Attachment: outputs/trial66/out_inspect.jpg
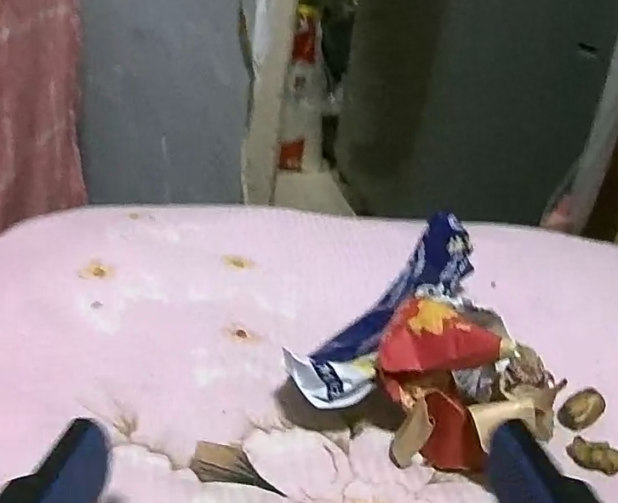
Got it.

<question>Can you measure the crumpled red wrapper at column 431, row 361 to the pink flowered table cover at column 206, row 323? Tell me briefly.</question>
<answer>I'd say 9.7 centimetres.</answer>
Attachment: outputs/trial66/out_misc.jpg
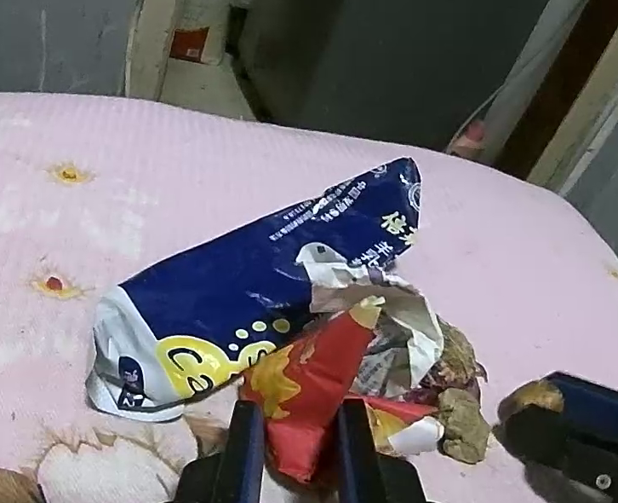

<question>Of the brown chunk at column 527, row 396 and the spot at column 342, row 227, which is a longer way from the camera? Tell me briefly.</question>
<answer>The spot at column 342, row 227 is deeper.</answer>
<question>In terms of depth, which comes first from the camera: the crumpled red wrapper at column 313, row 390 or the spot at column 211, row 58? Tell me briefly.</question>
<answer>The crumpled red wrapper at column 313, row 390 is the nearer one.</answer>
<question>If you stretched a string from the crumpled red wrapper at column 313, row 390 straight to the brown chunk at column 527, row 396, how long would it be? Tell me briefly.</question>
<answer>About 8.8 centimetres.</answer>
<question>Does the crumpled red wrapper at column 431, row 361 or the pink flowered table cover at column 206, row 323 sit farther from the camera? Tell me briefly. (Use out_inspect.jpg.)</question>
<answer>The pink flowered table cover, by depth.</answer>
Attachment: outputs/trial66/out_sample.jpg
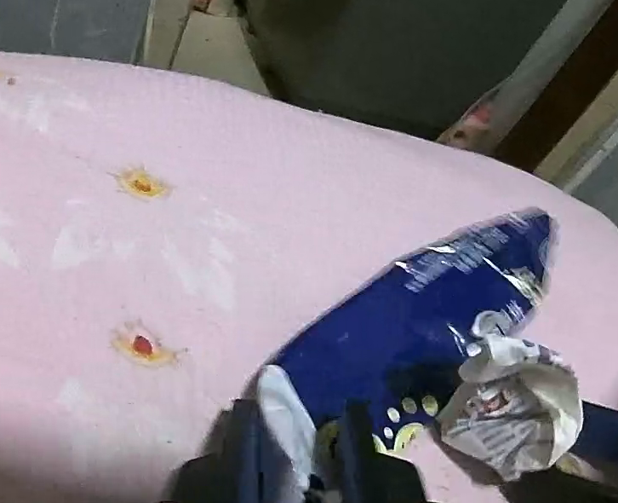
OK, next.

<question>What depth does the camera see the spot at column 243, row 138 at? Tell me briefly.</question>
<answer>That's 17.9 centimetres.</answer>
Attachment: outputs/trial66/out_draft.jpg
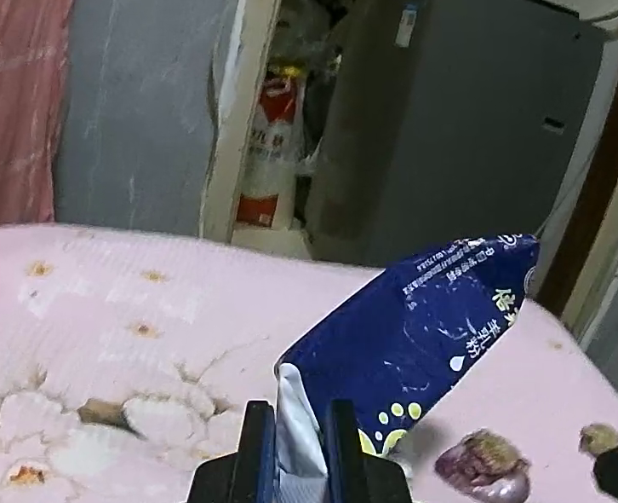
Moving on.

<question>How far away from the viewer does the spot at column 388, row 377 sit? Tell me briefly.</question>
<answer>I'd say 14.6 centimetres.</answer>
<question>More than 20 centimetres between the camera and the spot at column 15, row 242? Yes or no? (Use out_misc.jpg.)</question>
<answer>no</answer>
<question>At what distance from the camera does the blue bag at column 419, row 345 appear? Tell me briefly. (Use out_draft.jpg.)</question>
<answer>It's 15.7 centimetres away.</answer>
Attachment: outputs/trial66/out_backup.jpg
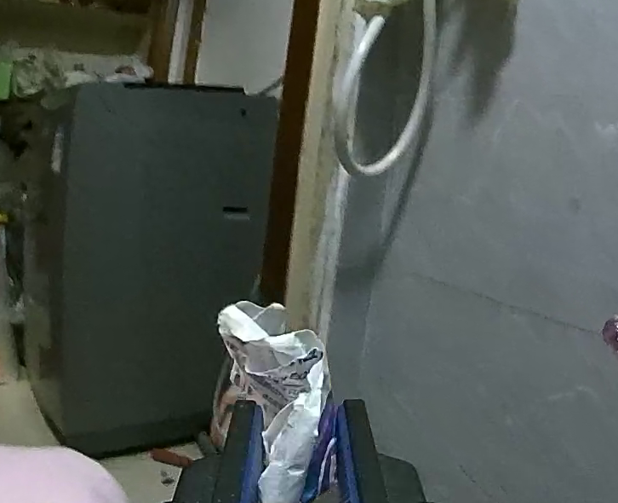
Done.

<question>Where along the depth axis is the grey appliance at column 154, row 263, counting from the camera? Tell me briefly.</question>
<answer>Around 109.7 centimetres.</answer>
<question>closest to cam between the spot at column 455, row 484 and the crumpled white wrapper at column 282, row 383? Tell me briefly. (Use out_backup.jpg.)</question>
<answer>The crumpled white wrapper at column 282, row 383 is closer to the camera.</answer>
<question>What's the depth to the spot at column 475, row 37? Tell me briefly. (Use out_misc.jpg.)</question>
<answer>Roughly 104.7 centimetres.</answer>
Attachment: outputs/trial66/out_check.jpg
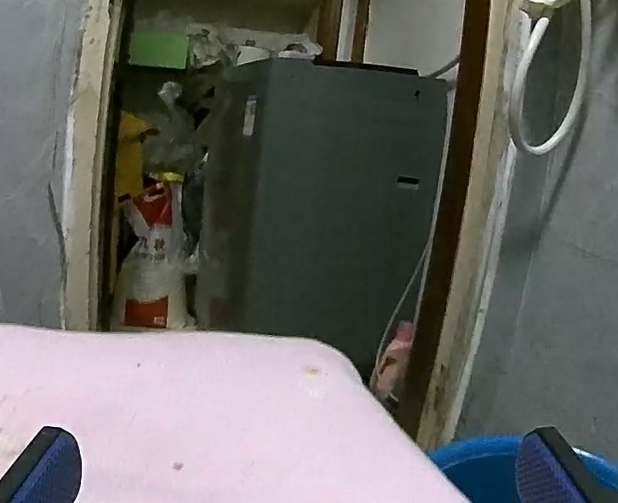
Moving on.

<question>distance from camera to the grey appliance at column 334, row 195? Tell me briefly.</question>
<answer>That's 124.4 centimetres.</answer>
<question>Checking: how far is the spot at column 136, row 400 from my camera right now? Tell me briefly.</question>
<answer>Close to 32.5 centimetres.</answer>
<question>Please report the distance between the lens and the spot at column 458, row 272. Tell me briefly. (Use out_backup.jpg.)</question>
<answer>About 78.4 centimetres.</answer>
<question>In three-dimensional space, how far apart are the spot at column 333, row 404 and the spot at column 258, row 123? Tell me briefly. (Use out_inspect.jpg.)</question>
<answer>Straight line: 52.7 centimetres.</answer>
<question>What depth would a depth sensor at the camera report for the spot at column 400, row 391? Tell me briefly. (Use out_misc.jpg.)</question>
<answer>13.0 centimetres.</answer>
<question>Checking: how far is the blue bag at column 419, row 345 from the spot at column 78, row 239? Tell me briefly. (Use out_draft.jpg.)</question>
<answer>About 24.6 centimetres.</answer>
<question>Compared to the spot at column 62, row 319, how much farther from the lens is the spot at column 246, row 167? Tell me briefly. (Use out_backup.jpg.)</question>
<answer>It's 22.4 centimetres deeper.</answer>
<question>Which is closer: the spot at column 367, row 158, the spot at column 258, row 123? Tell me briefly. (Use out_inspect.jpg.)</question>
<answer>That would be the spot at column 258, row 123.</answer>
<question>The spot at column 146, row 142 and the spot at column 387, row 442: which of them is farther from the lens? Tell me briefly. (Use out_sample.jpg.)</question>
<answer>The spot at column 146, row 142.</answer>
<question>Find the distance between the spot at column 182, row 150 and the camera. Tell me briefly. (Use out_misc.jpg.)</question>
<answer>20.7 centimetres from the camera.</answer>
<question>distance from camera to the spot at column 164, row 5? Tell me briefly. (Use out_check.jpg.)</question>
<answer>180.4 centimetres from the camera.</answer>
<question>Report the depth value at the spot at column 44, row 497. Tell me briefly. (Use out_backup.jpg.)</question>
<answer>25.9 centimetres or so.</answer>
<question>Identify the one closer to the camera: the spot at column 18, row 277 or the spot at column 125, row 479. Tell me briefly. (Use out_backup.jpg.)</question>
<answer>The spot at column 125, row 479 is the nearer one.</answer>
